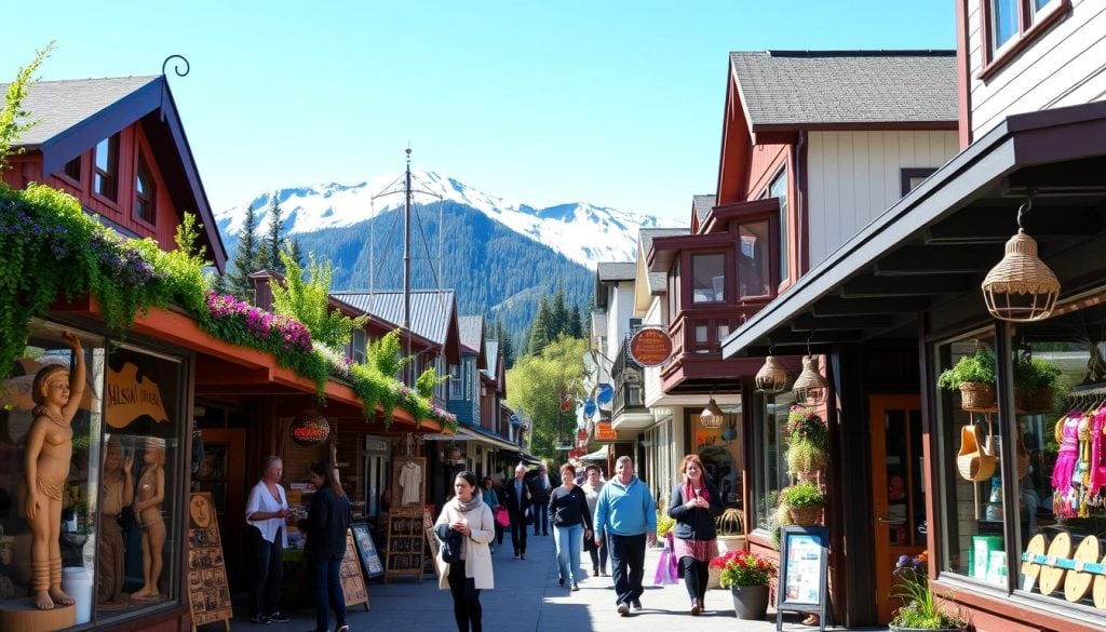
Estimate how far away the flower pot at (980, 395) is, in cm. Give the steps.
Endpoints: (960, 397), (996, 397)
Actual span ≈ 25.5 cm
Span in pixels = 996 − 960 = 36 px
Focal length ≈ 1200 px
Distance from the camera = focal length × actual span / span in pixels = 1200 × 25.5 / 36 = 850.0 cm
